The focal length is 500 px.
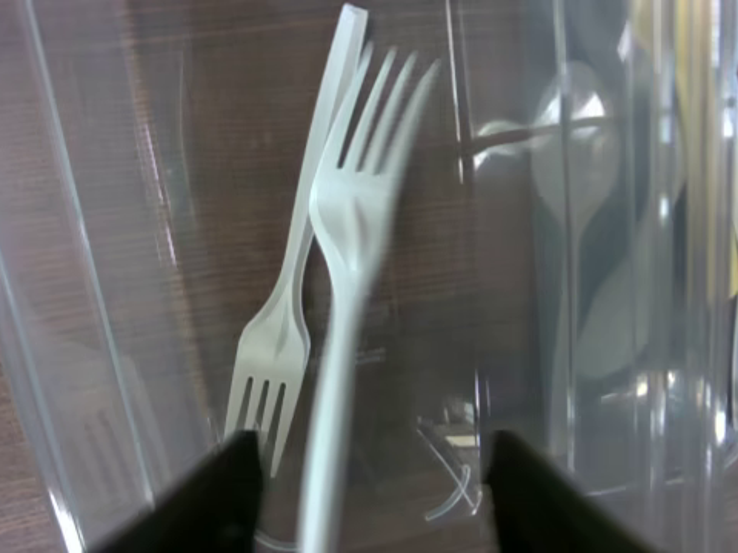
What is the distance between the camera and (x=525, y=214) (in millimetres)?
206

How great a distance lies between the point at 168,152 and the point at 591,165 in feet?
0.543

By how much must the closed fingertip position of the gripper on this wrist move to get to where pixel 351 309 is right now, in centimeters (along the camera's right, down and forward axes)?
(-0.8, -2.1, 10.6)

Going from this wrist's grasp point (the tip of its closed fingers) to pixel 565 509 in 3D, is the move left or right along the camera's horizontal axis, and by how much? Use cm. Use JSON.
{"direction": "right", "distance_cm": 2.4}

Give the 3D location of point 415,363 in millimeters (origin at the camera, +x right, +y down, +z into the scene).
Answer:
(20, 37, 210)

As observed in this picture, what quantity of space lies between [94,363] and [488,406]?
161 mm

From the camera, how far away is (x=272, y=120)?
0.183m

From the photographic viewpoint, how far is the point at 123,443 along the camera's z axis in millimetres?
195

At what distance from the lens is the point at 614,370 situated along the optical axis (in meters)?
0.228

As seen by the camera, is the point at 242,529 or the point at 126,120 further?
the point at 126,120

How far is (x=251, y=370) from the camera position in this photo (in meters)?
0.198

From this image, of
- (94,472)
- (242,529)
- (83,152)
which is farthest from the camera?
(94,472)

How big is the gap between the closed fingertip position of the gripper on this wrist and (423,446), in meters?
0.132

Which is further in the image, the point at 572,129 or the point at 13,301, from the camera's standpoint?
the point at 572,129

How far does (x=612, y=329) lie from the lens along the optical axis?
22.3 centimetres

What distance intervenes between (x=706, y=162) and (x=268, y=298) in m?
0.193

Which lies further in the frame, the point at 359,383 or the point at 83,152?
the point at 359,383

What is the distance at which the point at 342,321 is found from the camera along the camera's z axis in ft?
0.660

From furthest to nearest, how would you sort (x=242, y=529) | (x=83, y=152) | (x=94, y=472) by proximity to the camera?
(x=94, y=472) > (x=83, y=152) > (x=242, y=529)

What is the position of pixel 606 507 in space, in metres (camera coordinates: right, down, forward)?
(0.118, 0.115, 0.243)

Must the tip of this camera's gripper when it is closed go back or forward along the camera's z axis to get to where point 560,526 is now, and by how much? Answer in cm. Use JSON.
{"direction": "back", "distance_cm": 3.5}

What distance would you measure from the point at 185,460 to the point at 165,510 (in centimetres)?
15.2

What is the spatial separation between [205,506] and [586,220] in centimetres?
19.1

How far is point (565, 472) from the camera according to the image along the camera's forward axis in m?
0.234

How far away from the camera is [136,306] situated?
0.613 ft

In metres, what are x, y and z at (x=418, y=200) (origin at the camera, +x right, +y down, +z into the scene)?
(0.020, -0.030, 0.197)

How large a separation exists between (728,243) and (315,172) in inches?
7.23
